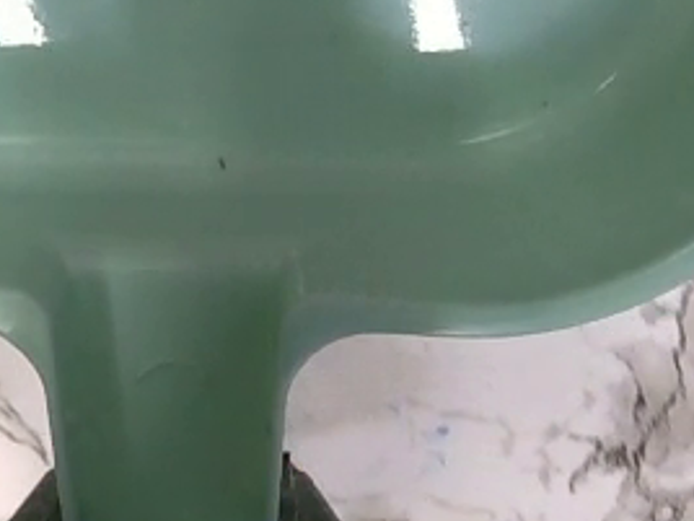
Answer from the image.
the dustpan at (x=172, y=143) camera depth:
131 millimetres.
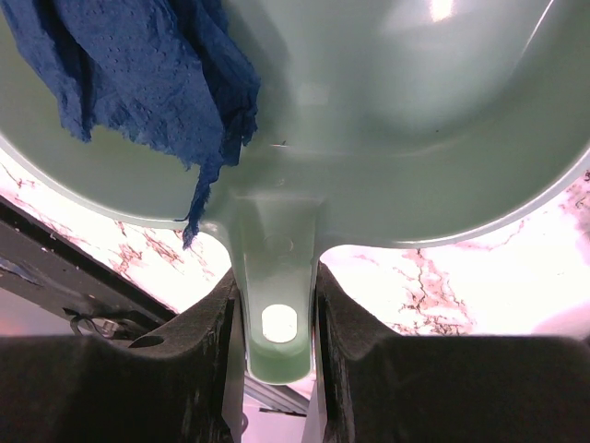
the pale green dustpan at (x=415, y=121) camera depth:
109 millimetres.
